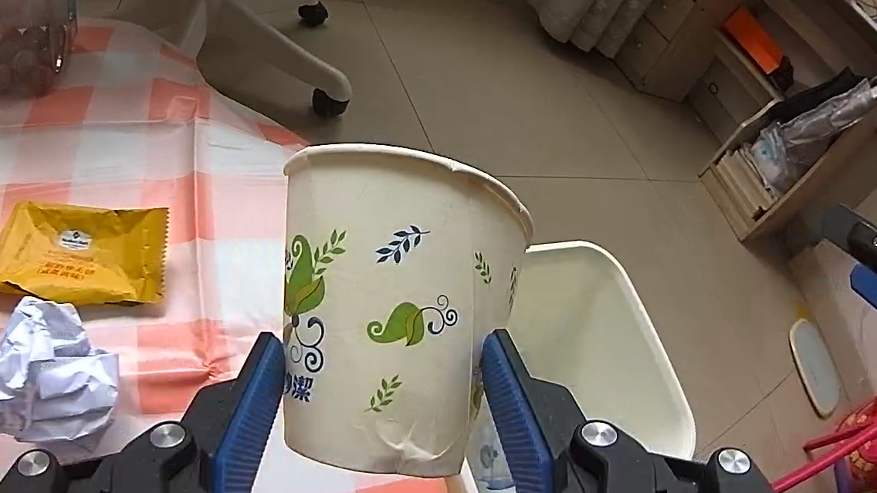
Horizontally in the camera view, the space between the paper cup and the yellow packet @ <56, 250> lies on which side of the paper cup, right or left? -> Left.
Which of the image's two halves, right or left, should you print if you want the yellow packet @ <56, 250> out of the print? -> Right.
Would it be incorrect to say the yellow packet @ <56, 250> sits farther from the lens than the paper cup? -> No.
